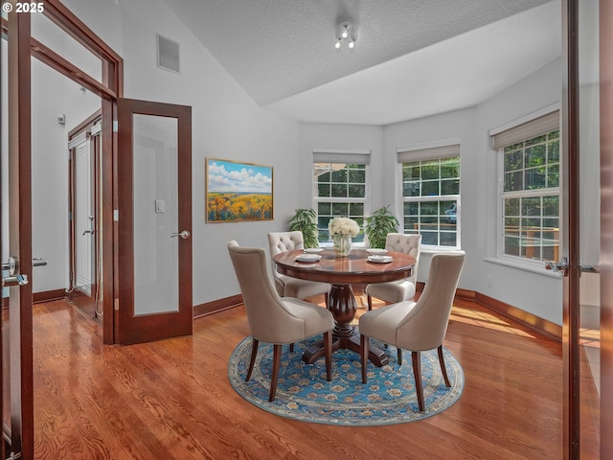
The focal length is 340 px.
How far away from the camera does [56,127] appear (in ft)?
14.4

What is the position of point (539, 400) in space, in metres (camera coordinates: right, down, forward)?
(1.39, 1.02, 2.01)

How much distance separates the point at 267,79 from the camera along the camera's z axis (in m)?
3.74

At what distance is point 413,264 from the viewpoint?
94.3 inches

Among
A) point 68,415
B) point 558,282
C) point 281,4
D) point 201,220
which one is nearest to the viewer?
point 68,415

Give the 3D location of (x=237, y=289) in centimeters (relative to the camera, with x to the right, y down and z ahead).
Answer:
(-86, 74, 415)

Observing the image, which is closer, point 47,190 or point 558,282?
point 558,282

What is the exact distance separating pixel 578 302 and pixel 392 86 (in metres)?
3.12

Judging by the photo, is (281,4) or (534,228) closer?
(281,4)

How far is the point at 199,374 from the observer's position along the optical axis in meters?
2.34

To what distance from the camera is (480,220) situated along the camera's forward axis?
13.7ft

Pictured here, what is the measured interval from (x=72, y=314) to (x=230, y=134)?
2.71 meters

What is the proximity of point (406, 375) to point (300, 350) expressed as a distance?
87 centimetres

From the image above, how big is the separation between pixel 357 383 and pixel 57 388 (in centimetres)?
194

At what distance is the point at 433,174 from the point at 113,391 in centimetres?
440

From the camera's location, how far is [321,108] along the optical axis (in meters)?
4.46

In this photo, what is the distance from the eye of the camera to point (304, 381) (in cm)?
226

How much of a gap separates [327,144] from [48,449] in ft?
14.7

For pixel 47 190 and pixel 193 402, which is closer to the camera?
pixel 193 402

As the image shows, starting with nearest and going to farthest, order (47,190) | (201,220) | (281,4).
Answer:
(281,4) → (201,220) → (47,190)

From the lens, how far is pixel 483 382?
2221 millimetres

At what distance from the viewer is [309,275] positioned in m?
2.20

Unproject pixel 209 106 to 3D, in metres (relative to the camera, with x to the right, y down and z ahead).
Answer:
(-1.07, -1.36, 3.70)
